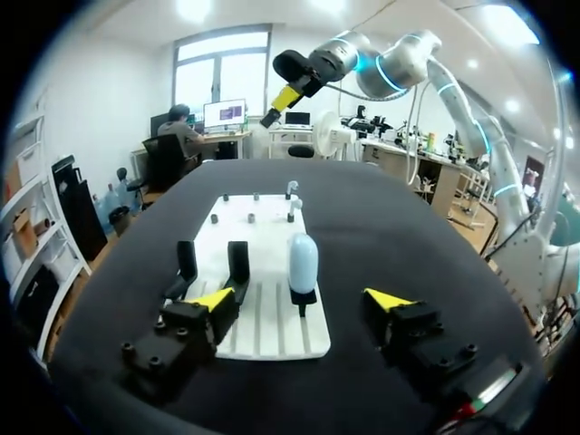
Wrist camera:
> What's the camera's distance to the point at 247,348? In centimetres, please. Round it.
I'd estimate 12 centimetres.
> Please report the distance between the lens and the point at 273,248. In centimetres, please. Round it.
It's roughly 23 centimetres from the lens.
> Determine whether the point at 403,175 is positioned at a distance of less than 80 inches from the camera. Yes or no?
yes
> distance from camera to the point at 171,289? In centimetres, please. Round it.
Approximately 13 centimetres.
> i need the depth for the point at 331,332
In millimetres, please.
I'd estimate 142 millimetres.
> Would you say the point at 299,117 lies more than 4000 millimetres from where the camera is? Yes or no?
no
